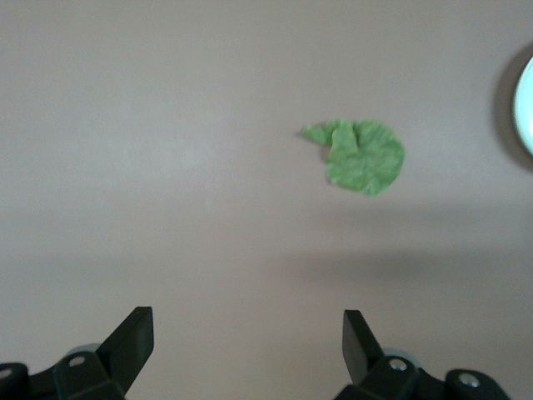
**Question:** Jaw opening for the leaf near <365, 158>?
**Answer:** ~10.5 centimetres

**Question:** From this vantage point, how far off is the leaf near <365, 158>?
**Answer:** ~45.6 centimetres

